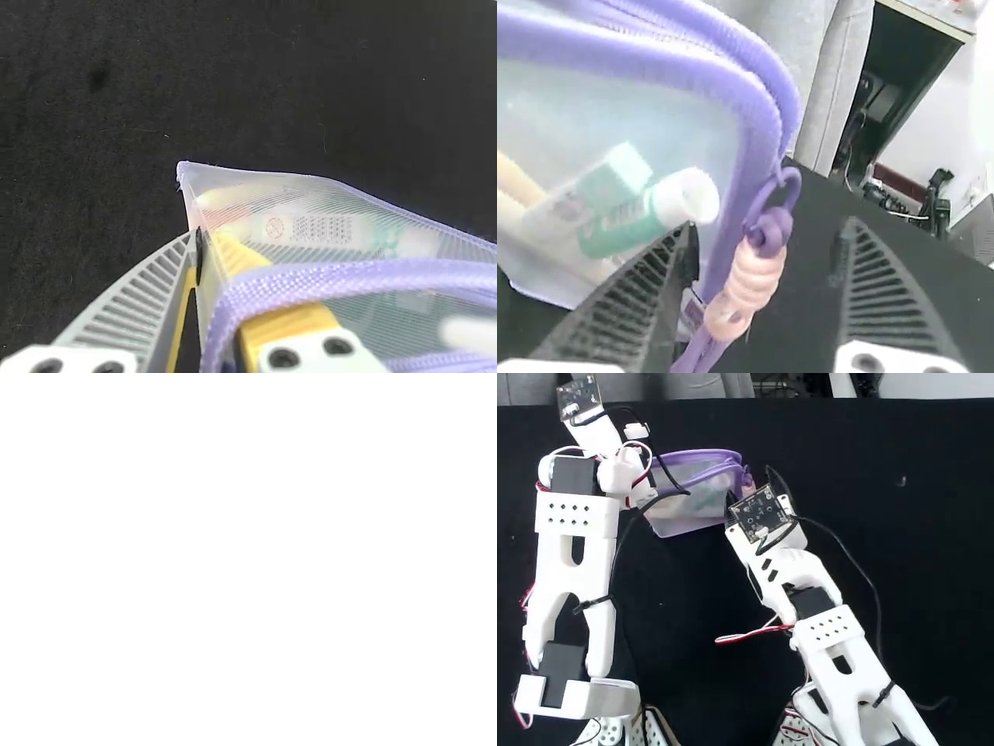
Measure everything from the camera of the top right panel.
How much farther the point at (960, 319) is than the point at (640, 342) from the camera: 26.4 cm.
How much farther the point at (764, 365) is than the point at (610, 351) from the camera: 18.3 cm.
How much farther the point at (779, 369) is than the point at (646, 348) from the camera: 18.3 cm.
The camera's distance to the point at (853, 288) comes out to 9.7 cm.
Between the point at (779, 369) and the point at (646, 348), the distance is 20.7 cm.
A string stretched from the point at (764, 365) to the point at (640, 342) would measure 20.0 cm.
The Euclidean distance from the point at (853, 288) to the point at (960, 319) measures 31.6 cm.
